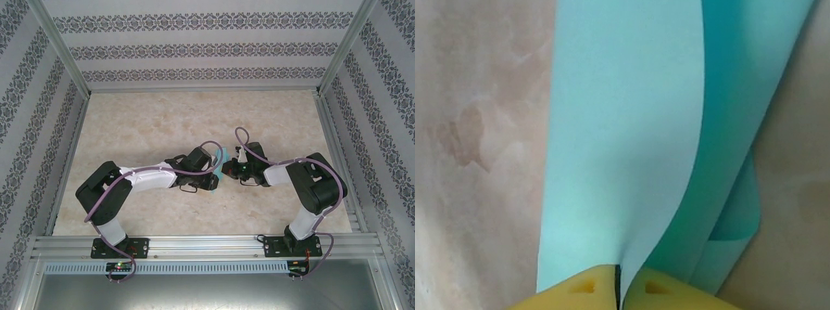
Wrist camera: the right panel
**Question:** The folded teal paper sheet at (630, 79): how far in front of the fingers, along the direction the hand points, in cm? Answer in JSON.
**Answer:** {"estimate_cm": 1.7}

